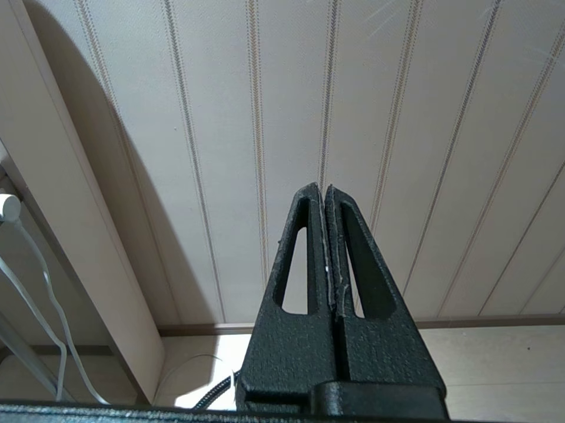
[request] Measure the spot at (477, 113) to the spot at (481, 28), straight line. Answer in cm. A rough figure will do.
[reply] 13 cm
[request] Need to know the nearer one: the spot at (514, 302) or the spot at (423, 121).
[reply] the spot at (423, 121)
[request] Can you tell how far the spot at (481, 28) is from the camera (cm)? A rough figure will do.
[reply] 53 cm
[request] Depth reading at the spot at (477, 113) (cm)? A rough figure will do.
[reply] 61 cm
[request] What's the range from the camera to the spot at (413, 107) (cm)? A rough figure will do.
[reply] 62 cm
